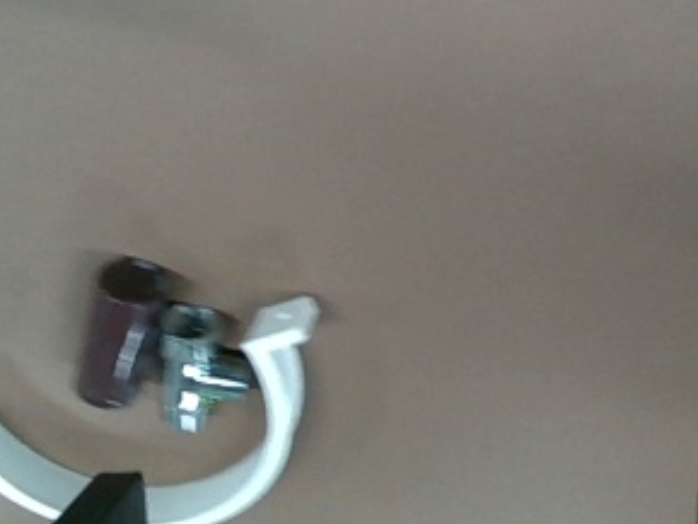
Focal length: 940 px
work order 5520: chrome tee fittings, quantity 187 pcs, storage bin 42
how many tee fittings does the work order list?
187 pcs
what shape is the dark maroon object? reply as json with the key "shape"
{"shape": "cylinder"}
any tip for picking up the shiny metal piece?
grip firmly, it may be slippery
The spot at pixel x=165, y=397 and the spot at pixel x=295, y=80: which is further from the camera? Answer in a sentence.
Of the spot at pixel x=165, y=397 and the spot at pixel x=295, y=80, the more remote from the camera is the spot at pixel x=165, y=397.
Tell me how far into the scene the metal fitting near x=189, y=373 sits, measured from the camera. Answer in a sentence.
By my estimate, the metal fitting near x=189, y=373 is 41.9 cm from the camera.
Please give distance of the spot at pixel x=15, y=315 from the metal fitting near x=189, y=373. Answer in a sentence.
The actual distance between the spot at pixel x=15, y=315 and the metal fitting near x=189, y=373 is close to 8.4 cm.
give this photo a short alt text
small parts and a curved white piece on a plain brownish surface
